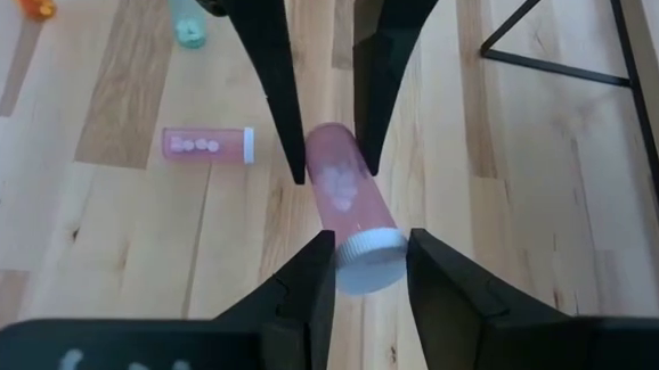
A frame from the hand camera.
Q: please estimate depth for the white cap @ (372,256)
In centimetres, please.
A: Close to 10.5 centimeters.
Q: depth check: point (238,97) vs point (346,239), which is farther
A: Point (238,97), by depth.
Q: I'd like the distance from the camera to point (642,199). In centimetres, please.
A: It's 37.5 centimeters away.
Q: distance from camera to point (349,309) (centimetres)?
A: Its depth is about 27.1 centimeters.
